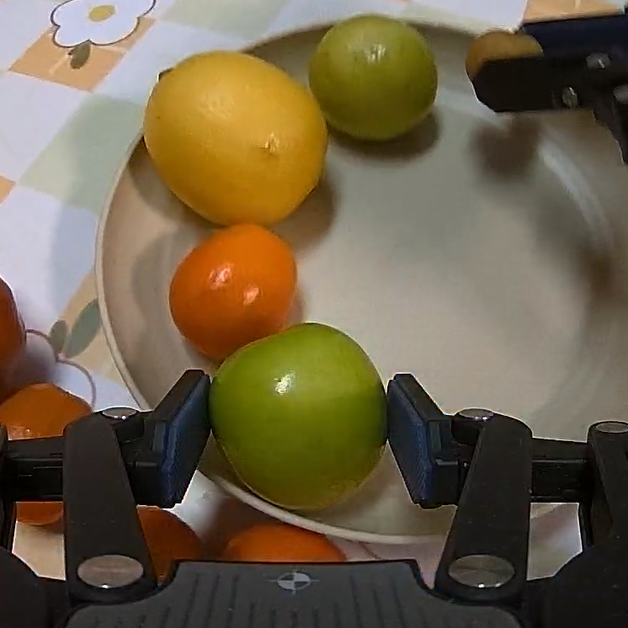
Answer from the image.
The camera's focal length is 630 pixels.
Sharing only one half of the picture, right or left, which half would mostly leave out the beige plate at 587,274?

left

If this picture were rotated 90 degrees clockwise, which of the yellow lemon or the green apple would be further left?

the green apple

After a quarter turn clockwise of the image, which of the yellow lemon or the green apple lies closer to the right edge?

the yellow lemon

